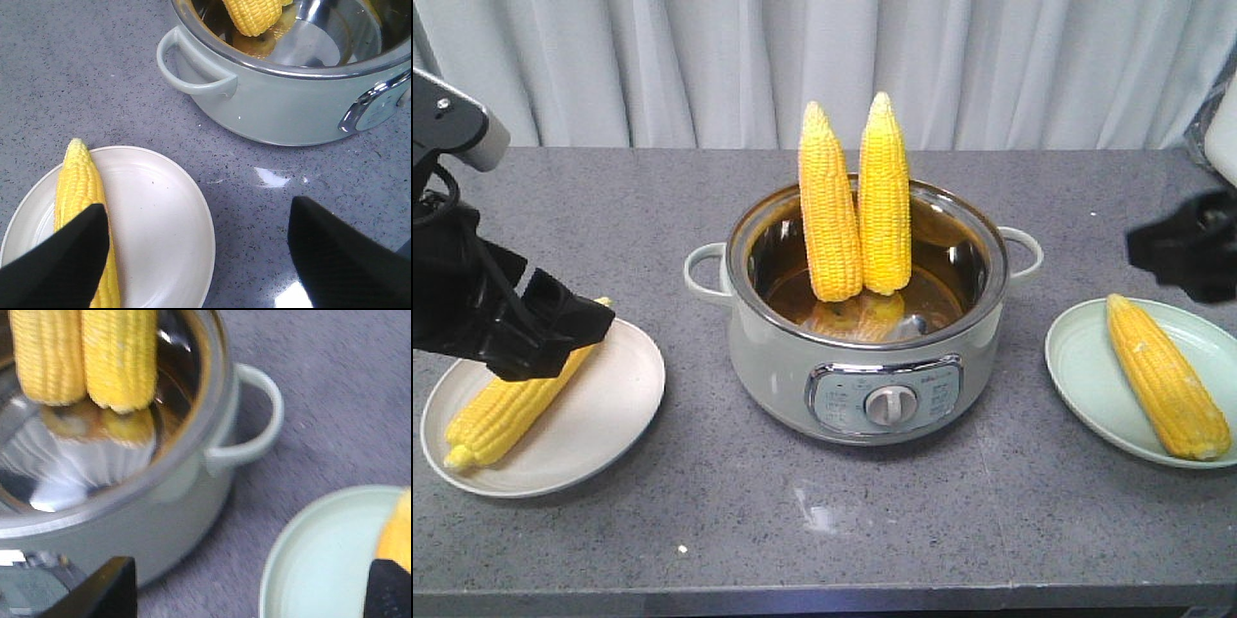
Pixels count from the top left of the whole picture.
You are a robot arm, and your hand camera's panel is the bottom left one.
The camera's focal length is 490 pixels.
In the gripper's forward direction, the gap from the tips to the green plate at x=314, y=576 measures 21.2 centimeters.
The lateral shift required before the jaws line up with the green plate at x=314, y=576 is 4.7 centimeters right.
